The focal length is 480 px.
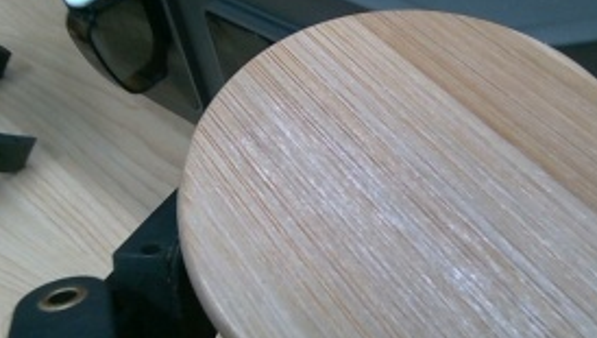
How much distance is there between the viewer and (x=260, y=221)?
6.9 centimetres

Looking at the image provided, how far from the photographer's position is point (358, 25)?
0.09 m

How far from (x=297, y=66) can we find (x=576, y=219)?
0.05m

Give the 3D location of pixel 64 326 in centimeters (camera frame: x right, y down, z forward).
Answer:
(-3.1, 2.1, 6.8)

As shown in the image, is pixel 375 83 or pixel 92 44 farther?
pixel 92 44

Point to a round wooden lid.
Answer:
[428,214]

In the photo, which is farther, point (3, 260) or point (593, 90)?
point (3, 260)

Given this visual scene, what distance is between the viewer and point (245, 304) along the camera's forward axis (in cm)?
6.3

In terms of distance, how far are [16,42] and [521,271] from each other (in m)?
0.40

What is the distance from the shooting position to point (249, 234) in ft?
0.23

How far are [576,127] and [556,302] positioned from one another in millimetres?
30

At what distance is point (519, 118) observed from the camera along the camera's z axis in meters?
0.07

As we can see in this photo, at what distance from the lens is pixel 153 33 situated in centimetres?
22.9

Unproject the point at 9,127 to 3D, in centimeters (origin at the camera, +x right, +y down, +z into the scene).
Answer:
(-17.8, -2.6, 31.7)

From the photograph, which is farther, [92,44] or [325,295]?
[92,44]

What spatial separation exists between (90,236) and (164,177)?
0.05 metres

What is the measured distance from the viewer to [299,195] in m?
0.07

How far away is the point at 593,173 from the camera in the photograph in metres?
0.07
